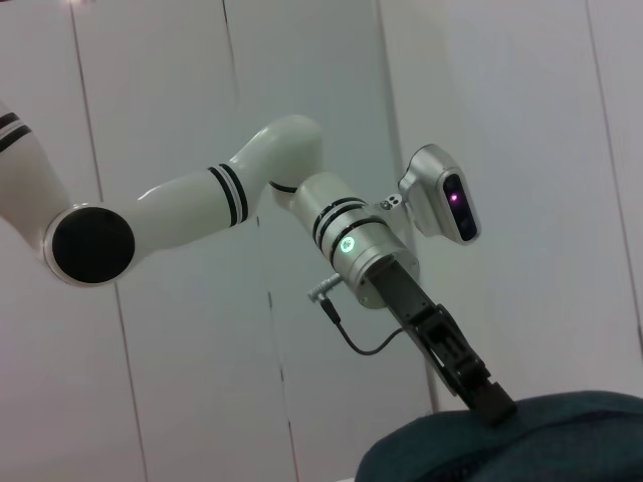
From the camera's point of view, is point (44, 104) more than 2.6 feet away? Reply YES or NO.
YES

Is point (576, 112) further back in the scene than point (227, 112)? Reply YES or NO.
NO

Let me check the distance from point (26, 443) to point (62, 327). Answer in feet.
0.9

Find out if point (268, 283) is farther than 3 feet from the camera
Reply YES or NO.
YES

